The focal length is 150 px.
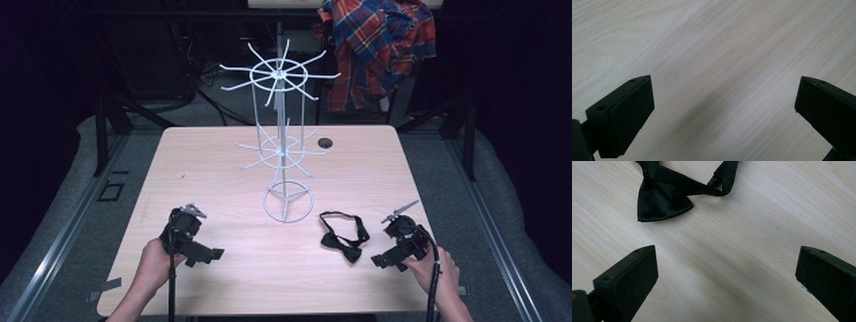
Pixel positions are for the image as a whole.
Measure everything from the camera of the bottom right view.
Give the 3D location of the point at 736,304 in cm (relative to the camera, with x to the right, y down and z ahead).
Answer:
(2.1, 5.8, 13.3)

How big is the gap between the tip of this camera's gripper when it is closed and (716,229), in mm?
29

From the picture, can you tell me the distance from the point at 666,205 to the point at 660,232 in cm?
2.7

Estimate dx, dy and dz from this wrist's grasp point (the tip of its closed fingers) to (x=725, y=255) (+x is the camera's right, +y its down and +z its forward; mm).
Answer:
(2, 7, 22)

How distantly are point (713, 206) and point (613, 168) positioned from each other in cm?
10.5

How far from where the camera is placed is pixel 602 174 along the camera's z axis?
0.468ft

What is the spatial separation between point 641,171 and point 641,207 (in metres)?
0.04

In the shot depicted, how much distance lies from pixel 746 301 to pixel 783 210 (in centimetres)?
8.9

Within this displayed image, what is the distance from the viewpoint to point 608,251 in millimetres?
141

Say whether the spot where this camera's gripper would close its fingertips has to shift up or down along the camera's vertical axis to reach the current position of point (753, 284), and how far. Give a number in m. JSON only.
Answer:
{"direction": "down", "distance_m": 0.032}

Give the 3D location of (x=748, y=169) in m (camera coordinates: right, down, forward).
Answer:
(0.032, -0.066, 0.133)

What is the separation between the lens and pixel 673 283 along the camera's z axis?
137 millimetres

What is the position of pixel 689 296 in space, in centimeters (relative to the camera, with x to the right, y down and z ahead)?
(-2.3, 5.2, 13.6)

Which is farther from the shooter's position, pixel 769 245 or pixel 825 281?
pixel 769 245

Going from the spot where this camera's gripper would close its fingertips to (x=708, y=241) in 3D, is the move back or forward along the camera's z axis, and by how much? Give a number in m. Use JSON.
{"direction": "forward", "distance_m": 0.023}

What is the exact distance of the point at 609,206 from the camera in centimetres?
14.2

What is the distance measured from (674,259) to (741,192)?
0.09 meters

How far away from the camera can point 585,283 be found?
0.468ft

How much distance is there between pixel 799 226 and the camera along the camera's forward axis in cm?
13.0

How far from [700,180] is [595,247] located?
0.399 ft

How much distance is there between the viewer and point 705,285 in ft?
0.44

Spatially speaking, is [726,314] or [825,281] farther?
[726,314]

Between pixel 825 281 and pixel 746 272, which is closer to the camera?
pixel 825 281

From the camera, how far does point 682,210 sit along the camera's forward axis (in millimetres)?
128

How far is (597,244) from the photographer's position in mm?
142
